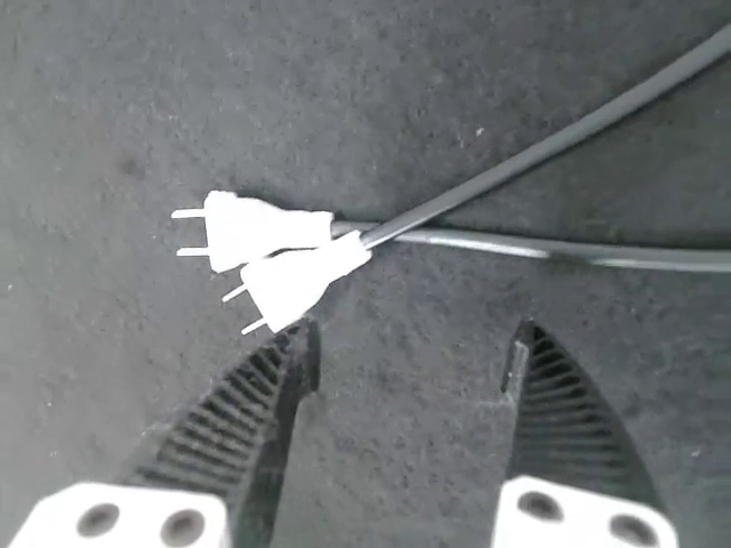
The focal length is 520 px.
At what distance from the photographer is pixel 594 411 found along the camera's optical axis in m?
0.096

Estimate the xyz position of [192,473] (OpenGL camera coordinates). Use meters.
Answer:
(-0.026, -0.033, -0.083)

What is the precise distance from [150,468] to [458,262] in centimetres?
9.6

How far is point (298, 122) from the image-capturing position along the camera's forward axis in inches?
6.18

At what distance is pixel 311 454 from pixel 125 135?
0.438 feet

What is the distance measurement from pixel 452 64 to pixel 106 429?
216 mm

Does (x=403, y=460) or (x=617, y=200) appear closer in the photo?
(x=617, y=200)

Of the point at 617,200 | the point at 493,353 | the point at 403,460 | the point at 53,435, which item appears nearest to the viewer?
the point at 617,200

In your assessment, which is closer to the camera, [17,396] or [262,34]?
[262,34]

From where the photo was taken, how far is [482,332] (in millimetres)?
150

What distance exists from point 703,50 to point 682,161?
0.078 feet

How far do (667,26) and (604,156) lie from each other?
0.099 feet

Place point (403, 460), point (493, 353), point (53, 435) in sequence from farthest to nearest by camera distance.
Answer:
point (53, 435) → point (403, 460) → point (493, 353)

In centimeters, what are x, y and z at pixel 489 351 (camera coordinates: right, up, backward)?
(3.8, -2.5, -15.1)

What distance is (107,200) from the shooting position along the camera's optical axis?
0.199m

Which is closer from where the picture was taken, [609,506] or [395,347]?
[609,506]

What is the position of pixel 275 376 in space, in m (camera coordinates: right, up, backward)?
(-0.017, -0.022, -0.106)

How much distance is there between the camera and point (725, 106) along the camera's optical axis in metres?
0.114

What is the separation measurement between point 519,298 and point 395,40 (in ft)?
0.254

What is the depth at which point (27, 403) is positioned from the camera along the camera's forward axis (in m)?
0.261

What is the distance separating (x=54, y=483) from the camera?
0.889 ft

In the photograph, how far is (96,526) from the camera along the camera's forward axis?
73 mm

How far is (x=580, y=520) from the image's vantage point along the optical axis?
0.239 feet
